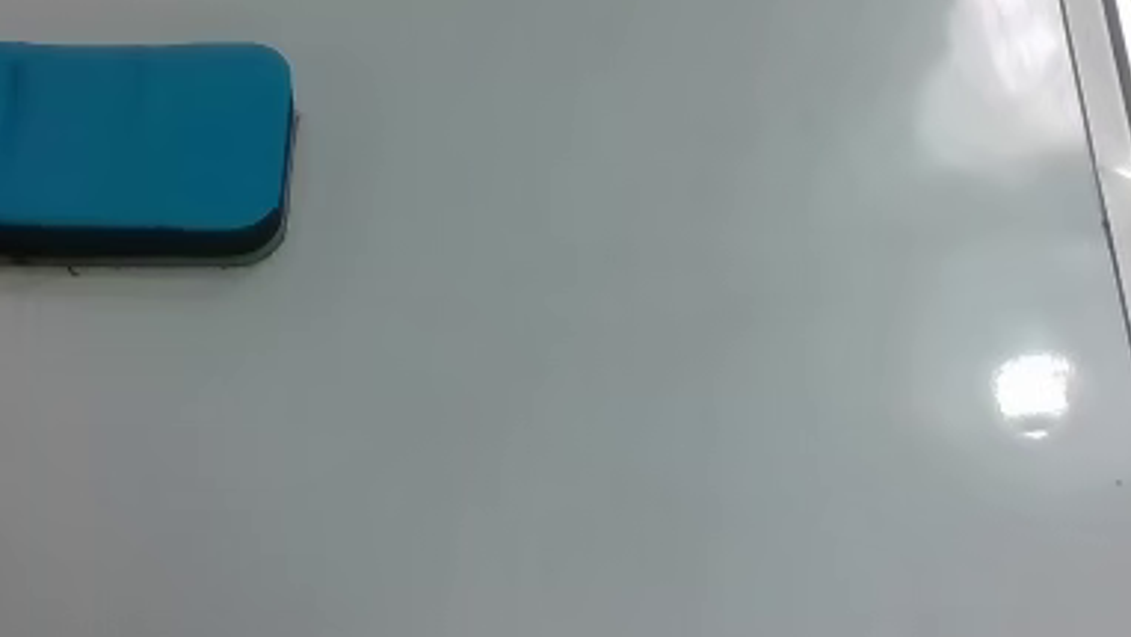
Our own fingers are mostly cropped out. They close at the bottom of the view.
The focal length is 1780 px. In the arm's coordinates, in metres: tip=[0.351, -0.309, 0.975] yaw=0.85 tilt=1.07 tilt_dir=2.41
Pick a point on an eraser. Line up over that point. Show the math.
Eraser: pixel (25, 146)
Where the gripper would land: below the picture
Gap right in the picture ≈ -0.112 m
Gap up in the picture ≈ 0.189 m
Picture right, in the arm's axes = (cos(yaw), sin(yaw)) = (cos(0.85), sin(0.85)) = (0.660, 0.751)
Picture up, in the arm's axes = (-sin(yaw), cos(yaw)) = (-0.751, 0.660)
Move = gap right × picture right + gap up × picture up = -0.112 × (0.660, 0.751) + 0.189 × (-0.751, 0.660) = (-0.216, 0.041) m
New position = tip + move = (0.351, -0.309) + (-0.216, 0.041) = (0.135, -0.268) m
Length of the move = √((-0.216)² + 0.041²) = 0.220 m
Lined up before moving (within 0.02 m)? 0.220 ≥ 0.02, so no
